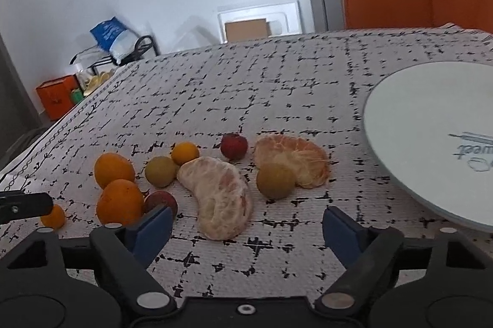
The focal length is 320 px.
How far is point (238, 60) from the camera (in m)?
0.473
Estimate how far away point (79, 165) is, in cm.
32.6
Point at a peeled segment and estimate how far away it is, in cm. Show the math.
Pixel: (220, 193)
Edges: (196, 206), (246, 184)
Apparent size = √((246 - 196)² + (206 - 184)²) = 55 px
Actual size ≈ 4.1 cm
Depth = focal length · actual size / apparent size = 320 · 4.1 / 55 = 23.9 cm
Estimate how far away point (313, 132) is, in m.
0.285
